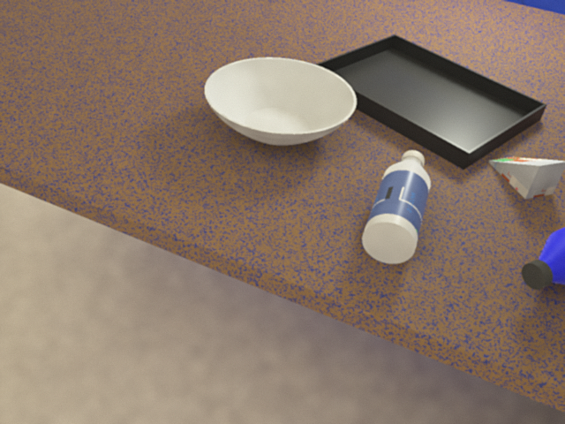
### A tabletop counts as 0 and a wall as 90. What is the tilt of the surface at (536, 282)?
roughly 90°

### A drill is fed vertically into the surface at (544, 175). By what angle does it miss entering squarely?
roughly 90°

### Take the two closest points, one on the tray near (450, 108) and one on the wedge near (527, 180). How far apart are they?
roughly 0.9 cm

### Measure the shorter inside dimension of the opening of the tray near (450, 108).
roughly 21.9 cm

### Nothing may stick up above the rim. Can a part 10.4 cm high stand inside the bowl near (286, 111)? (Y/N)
N

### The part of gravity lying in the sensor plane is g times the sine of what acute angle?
roughly 50°

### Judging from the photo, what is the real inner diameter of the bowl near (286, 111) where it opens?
roughly 20.9 cm

